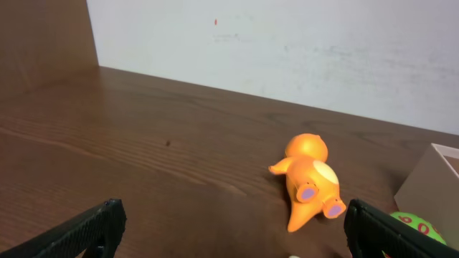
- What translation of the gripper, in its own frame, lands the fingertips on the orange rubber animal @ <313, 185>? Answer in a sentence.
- Using the gripper's own axes, the move from the fingertips to the orange rubber animal @ <313, 185> is 0.092 m right, 0.098 m down and 0.136 m forward.
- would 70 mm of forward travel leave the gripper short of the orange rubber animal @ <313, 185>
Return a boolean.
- true
